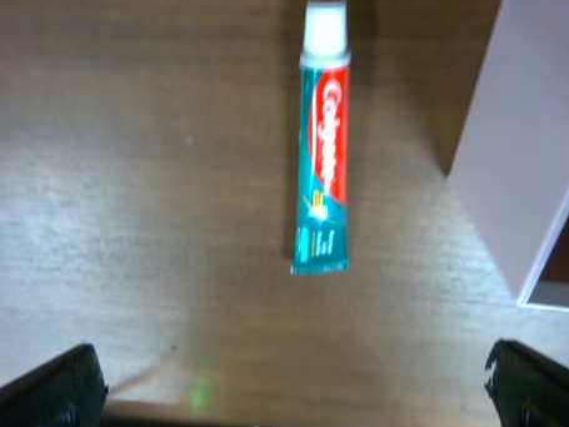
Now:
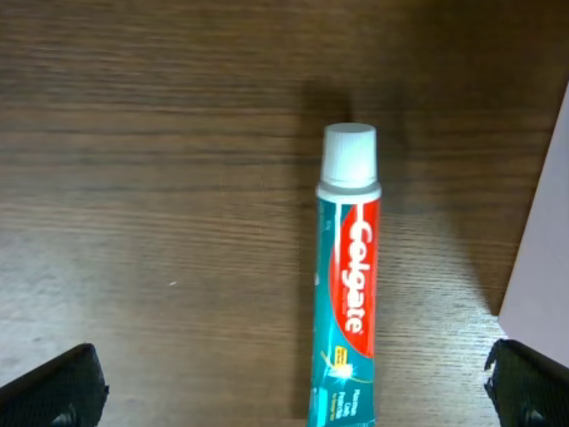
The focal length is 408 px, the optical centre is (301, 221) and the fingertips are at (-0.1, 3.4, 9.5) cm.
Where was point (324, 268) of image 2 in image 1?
[305, 125]
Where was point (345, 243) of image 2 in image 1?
[320, 102]
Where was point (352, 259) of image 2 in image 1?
[325, 116]
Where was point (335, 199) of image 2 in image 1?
[312, 64]
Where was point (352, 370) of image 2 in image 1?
[327, 212]
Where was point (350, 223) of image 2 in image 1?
[324, 85]
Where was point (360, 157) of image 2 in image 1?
[334, 27]
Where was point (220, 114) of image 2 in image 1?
out of view
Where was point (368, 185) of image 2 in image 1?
[339, 53]
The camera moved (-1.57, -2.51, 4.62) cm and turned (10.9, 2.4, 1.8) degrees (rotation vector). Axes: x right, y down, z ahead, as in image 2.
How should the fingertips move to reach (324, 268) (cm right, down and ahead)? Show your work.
In image 1: (305, 125)
Lens distortion: small
Without the rotation = (305, 125) rotated by (-10.9, -2.4, -1.8) degrees = (286, 204)
Shift in y = 204 − 268 = -64 px
Pixels from centre = 204 − 221 = -17 px
Depth = (focal length × move down − pixels from centre × move ahead) / shift = (408 × (-2.51) − (-17) × 4.62) / (-64) = (-1024.08 − (-78.54)) / (-64) = -945.54 / (-64) = 14.8 cm
Right of the camera = (x − centre x) × depth / focal length = (324 − 301) × 14.8 / 408 = 0.8 cm
Down from the camera = (y − centre y) × depth / focal length = (268 − 221) × 14.8 / 408 = 1.7 cm
Offset = (right, down, depth) − fingertips = (0.8, 1.7, 14.8) − (-0.1, 3.4, 9.5) = (0.9, -1.7, 5.3) cm
If I closed now, would that point be between the fingertips? no
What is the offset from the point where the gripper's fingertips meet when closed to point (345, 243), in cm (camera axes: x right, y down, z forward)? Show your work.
In image 1: (320, 102)
Lens distortion: small
Without the rotation = (320, 102) rotated by (-10.9, -2.4, -1.8) degrees = (300, 183)
Shift in y = 183 − 243 = -60 px
Pixels from centre = 183 − 221 = -38 px
Depth = (focal length × move down − pixels from centre × move ahead) / shift = (408 × (-2.51) − (-38) × 4.62) / (-60) = (-1024.08 − (-175.56)) / (-60) = -848.52 / (-60) = 14.1 cm
Right of the camera = (x − centre x) × depth / focal length = (345 − 301) × 14.1 / 408 = 1.5 cm
Down from the camera = (y − centre y) × depth / focal length = (243 − 221) × 14.1 / 408 = 0.8 cm
Offset = (right, down, depth) − fingertips = (1.5, 0.8, 14.1) − (-0.1, 3.4, 9.5) = (1.6, -2.6, 4.6) cm
If I closed now, would that point be between the fingertips? no
